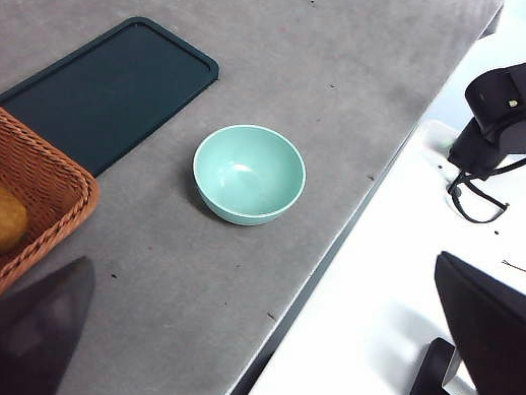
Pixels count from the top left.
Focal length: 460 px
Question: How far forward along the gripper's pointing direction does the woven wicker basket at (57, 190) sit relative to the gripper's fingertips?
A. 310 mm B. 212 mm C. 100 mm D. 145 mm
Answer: A

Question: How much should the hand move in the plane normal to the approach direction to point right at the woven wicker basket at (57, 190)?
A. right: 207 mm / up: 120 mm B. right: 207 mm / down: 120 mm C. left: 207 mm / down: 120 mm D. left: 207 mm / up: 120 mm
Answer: C

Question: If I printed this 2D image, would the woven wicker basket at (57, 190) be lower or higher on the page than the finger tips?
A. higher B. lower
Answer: A

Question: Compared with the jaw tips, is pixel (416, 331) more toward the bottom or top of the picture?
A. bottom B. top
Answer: A

